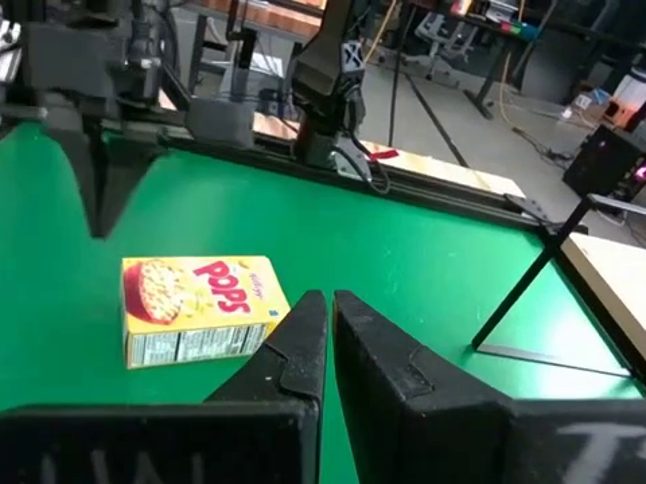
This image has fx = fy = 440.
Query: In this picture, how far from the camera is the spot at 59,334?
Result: I'd say 31 cm.
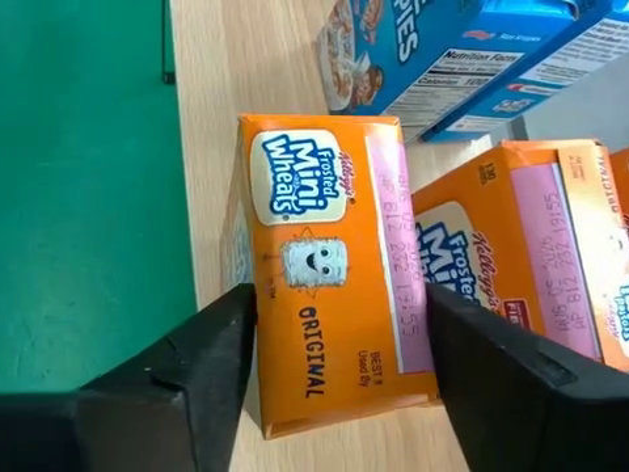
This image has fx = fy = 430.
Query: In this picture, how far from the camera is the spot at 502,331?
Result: I'd say 8 cm.
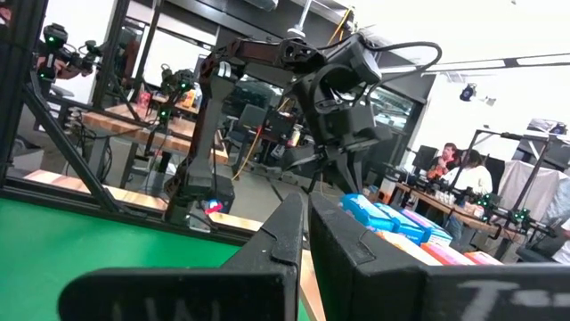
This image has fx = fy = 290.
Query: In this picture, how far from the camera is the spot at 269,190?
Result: I'd say 443 cm.
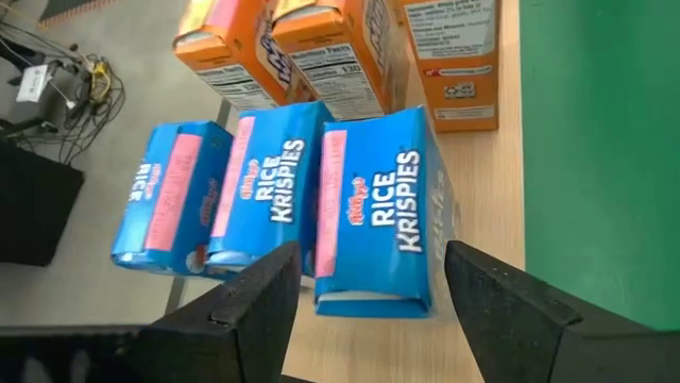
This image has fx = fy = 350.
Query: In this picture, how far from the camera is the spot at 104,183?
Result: I'd say 201 cm.
